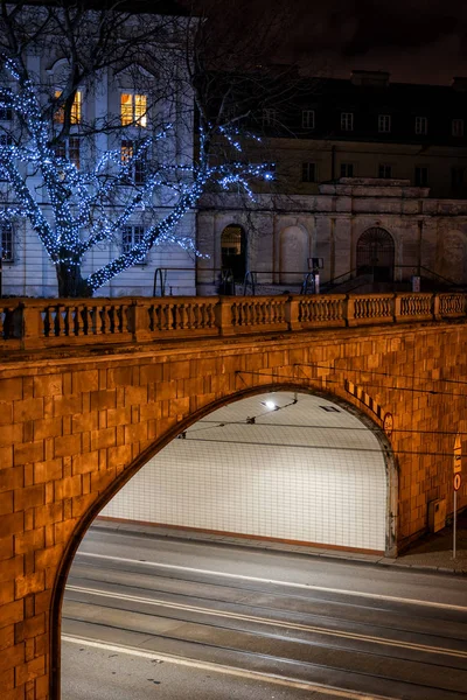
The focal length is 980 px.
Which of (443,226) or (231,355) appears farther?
(443,226)

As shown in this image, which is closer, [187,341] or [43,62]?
[187,341]

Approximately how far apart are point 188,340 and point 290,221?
31.4 meters

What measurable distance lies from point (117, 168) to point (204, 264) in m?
7.85

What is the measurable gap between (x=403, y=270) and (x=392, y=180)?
4547 mm

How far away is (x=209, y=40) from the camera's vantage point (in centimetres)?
2794

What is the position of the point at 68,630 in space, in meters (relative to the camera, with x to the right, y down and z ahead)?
(-3.09, 5.25, 18.41)

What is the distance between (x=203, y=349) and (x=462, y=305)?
13919 millimetres

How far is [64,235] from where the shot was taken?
25.1 m

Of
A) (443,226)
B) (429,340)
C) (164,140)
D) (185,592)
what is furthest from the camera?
(443,226)

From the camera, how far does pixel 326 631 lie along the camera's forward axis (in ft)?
61.4

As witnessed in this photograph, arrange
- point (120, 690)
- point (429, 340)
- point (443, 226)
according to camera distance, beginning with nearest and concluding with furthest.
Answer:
point (120, 690), point (429, 340), point (443, 226)

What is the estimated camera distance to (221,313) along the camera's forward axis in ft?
57.7

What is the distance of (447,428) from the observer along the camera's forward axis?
27.5 m

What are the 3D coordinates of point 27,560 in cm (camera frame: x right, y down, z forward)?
(-278, 284, 1328)

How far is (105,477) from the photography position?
48.7 feet

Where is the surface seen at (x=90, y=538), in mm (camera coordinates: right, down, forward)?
(-3812, 5026, 26250)

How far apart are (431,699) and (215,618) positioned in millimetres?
5160

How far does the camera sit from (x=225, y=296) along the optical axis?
1789 centimetres

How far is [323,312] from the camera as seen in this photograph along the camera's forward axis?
840 inches

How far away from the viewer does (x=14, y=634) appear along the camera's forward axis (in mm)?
13000

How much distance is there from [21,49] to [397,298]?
11.2m
